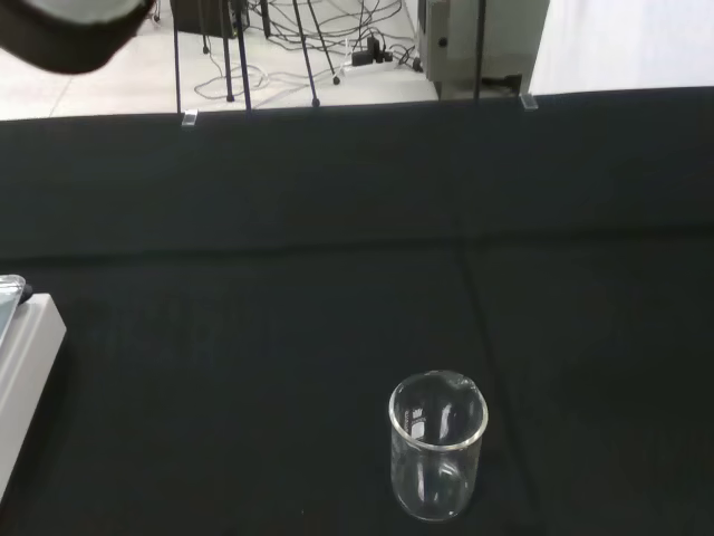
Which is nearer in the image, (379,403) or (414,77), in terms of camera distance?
(379,403)

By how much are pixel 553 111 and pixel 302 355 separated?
57.4cm

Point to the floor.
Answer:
(123,87)

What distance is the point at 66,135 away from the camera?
945mm

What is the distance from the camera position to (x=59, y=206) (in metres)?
0.819

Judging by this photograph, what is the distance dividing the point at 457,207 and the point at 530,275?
138mm

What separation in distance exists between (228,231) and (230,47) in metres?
2.391

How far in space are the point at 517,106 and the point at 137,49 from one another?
8.356 ft

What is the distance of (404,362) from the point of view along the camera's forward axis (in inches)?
24.69

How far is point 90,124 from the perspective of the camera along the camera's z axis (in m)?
0.966

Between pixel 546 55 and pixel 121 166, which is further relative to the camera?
pixel 546 55

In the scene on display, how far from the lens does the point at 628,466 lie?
54.4cm

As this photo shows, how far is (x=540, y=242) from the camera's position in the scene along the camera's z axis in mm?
759

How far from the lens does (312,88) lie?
9.120ft

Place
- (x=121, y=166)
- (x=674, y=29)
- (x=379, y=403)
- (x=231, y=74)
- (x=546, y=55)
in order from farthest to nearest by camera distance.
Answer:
(x=231, y=74)
(x=546, y=55)
(x=674, y=29)
(x=121, y=166)
(x=379, y=403)

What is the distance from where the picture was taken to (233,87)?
2788mm

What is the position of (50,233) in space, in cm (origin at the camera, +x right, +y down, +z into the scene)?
(-35.0, -4.0, 77.8)

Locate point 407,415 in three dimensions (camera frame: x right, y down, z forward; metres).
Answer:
(0.035, 0.108, 0.502)
